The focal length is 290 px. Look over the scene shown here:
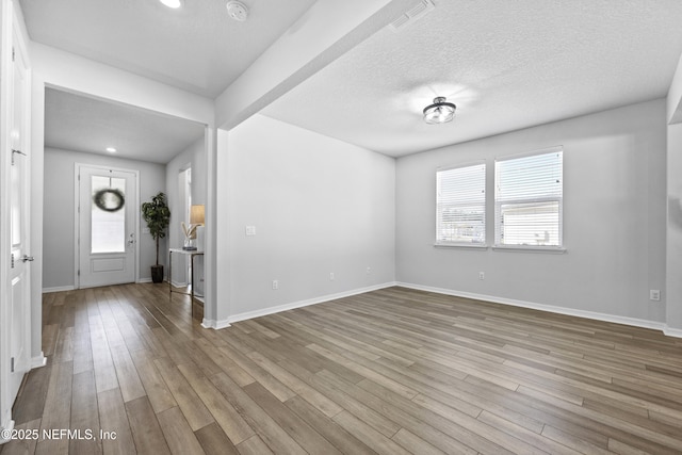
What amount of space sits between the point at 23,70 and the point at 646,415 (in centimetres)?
499

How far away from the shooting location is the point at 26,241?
2262 millimetres

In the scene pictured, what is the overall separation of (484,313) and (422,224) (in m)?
2.09

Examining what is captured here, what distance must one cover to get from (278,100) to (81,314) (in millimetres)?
3889

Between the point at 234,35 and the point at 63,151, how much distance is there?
545cm

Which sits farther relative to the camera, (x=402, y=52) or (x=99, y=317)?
(x=99, y=317)

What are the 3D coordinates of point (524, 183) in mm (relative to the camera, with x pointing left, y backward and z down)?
(-2801, -4398, -666)

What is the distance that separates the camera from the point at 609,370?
93.4 inches

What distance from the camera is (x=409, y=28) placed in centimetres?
224

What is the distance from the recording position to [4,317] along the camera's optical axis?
1538 mm

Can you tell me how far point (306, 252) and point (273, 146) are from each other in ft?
5.32

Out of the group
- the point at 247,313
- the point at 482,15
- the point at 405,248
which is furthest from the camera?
the point at 405,248

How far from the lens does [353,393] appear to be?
2031 mm

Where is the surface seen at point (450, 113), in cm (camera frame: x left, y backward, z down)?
(-128, -339, -134)

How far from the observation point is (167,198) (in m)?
6.52

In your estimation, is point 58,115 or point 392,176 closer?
point 58,115

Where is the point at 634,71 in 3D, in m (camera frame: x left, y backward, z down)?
(-2.88, -2.83, -1.53)

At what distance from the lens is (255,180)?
3.86 metres

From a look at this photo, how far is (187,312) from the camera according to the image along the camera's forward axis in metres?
4.01

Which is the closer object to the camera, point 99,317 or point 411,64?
point 411,64

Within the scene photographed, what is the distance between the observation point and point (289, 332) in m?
3.22

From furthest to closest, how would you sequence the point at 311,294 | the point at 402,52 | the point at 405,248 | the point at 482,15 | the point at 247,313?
1. the point at 405,248
2. the point at 311,294
3. the point at 247,313
4. the point at 402,52
5. the point at 482,15

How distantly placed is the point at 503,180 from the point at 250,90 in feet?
13.0
